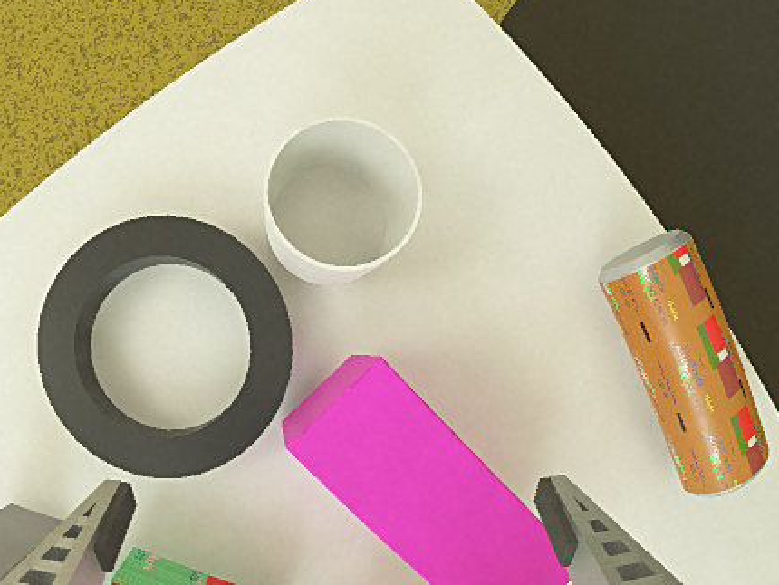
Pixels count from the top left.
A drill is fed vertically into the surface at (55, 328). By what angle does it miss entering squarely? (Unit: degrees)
0 degrees.
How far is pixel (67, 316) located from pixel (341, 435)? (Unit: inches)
5.0 inches.
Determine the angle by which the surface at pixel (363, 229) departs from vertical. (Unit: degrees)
90 degrees.
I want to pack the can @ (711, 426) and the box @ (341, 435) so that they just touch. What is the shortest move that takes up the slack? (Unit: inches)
3.4 inches.
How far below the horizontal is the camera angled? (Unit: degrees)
77 degrees.
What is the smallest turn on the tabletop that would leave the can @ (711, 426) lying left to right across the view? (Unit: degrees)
63 degrees.
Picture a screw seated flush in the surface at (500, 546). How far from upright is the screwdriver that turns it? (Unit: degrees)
0 degrees.
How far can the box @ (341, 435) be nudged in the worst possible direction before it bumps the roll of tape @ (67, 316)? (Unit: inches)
0.2 inches.
